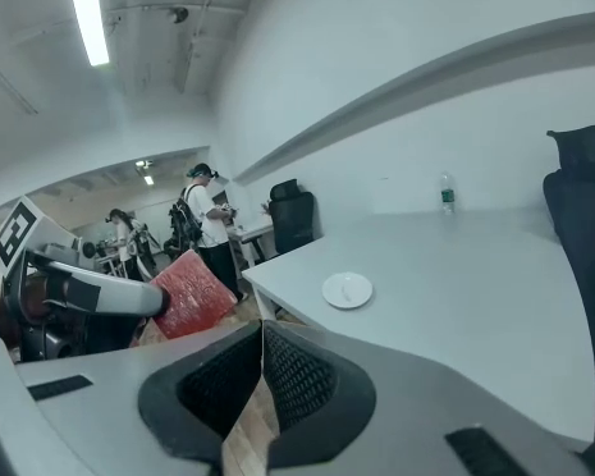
Q: i need the depth for the plate located at x=348, y=288
In meters, please.
A: 0.51
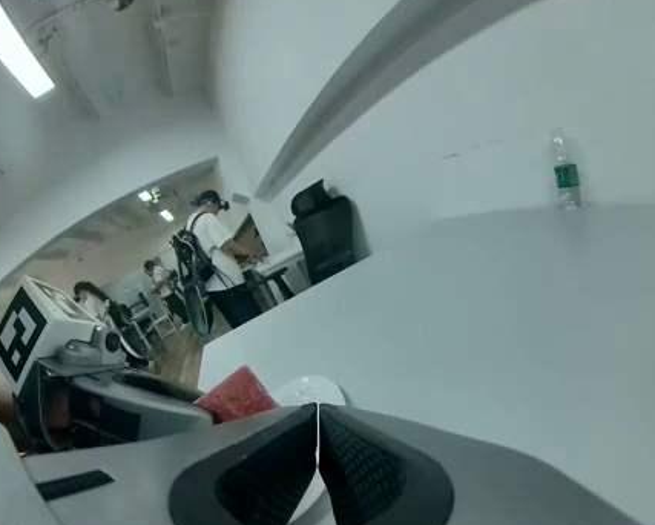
Q: i need the depth for the meat located at x=236, y=395
In meters, please.
A: 0.14
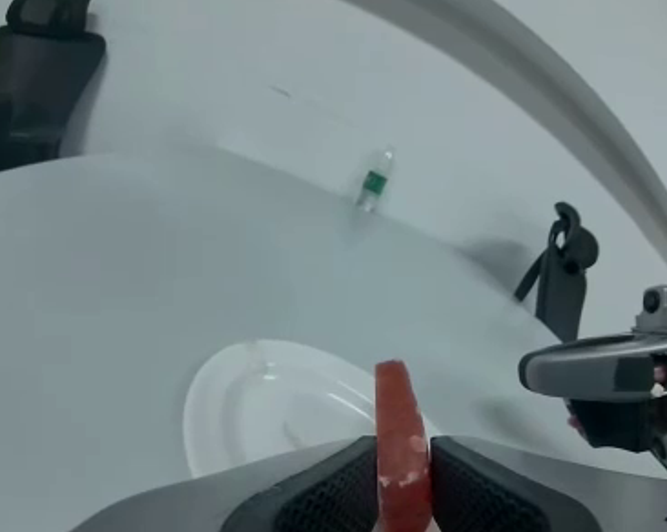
Q: i need the depth for the plastic bottle located at x=372, y=183
In meters, please.
A: 0.85
